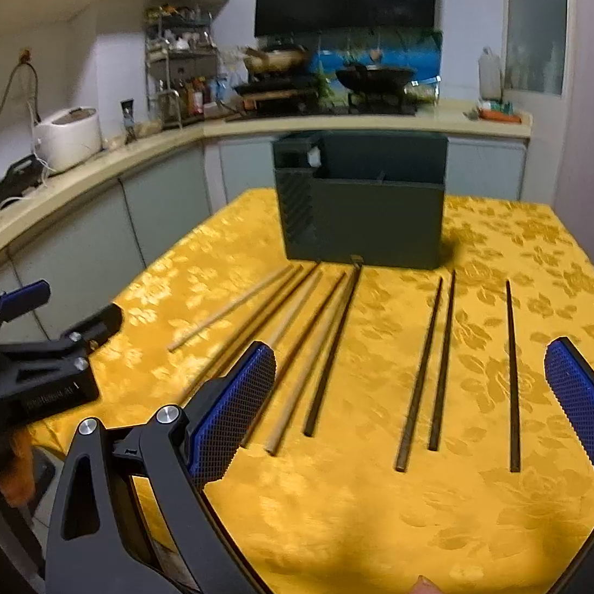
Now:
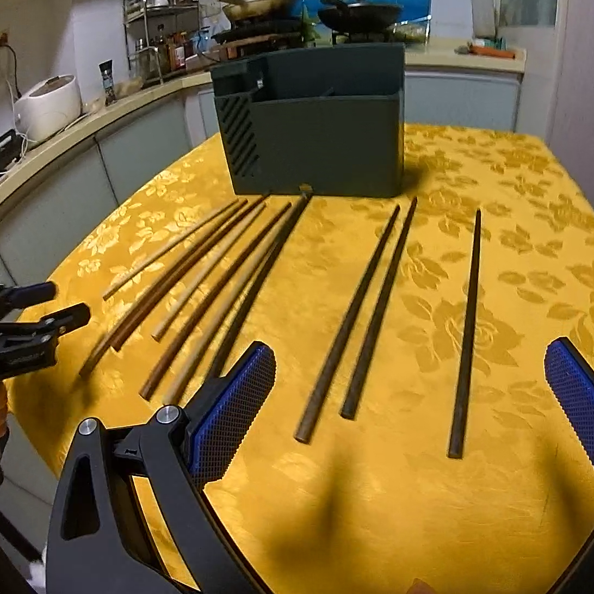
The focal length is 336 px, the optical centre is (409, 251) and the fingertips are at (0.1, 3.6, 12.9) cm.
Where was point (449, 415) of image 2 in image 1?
[507, 442]
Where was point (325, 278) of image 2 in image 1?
[393, 342]
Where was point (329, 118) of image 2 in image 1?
[384, 201]
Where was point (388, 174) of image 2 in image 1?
[432, 251]
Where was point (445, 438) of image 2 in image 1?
[506, 458]
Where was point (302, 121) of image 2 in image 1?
[359, 201]
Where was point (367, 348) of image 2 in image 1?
[439, 397]
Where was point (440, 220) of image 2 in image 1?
[478, 290]
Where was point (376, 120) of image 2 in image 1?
[425, 205]
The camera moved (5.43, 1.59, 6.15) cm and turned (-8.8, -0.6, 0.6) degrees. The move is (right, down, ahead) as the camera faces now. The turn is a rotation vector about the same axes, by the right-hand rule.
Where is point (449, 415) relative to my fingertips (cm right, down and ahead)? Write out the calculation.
Same point in image 1: (507, 442)
Lens distortion: too large to triangulate
Depth ≈ 17.0 cm
Right of the camera ≈ 2.2 cm
Down from the camera ≈ 9.1 cm
From the fingertips = (right, down, depth) - fingertips = (2.2, 9.1, 17.0) - (0.1, 3.6, 12.9) = (2.1, 5.5, 4.1) cm
Between the fingers? no
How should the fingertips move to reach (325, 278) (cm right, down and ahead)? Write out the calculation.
Same point in image 1: (393, 342)
Lens distortion: small
With the camera's turn undone = (393, 342) rotated by (8.8, 0.6, -0.6) degrees = (398, 289)
Parallax in x = 398 - 325 = 73 px
Pixels from centre = 398 - 409 = -11 px
Depth = (focal length * move right - pixels from centre * move ahead) / parallax = (336 * 5.43 - (-11) * 6.15) / 73 = (1824.48 - (-67.65)) / 73 = 1892.13 / 73 = 25.9 cm
Right of the camera ≈ -6.7 cm
Down from the camera ≈ 2.2 cm
From the fingertips = (right, down, depth) - fingertips = (-6.7, 2.2, 25.9) - (0.1, 3.6, 12.9) = (-6.8, -1.4, 13.0) cm
Between the fingers? no
